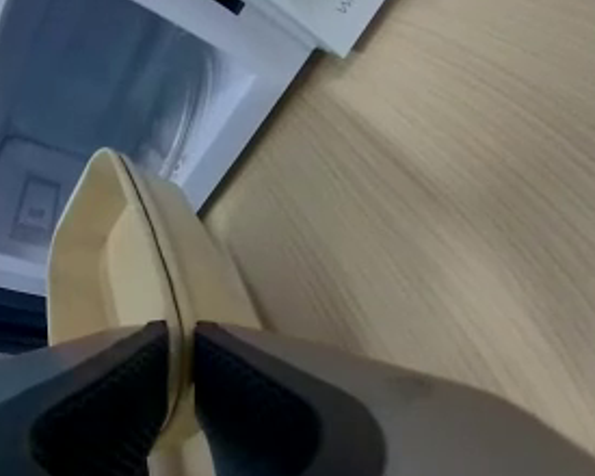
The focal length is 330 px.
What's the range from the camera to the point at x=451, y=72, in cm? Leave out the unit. 18.5
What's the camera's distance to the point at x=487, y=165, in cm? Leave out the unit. 16.9
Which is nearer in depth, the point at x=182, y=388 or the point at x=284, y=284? point at x=182, y=388
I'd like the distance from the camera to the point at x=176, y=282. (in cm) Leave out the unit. 11.3
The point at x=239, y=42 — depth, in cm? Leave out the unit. 20.5
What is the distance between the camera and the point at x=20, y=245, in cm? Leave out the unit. 29.3
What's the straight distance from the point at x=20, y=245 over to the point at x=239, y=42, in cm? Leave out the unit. 33.3
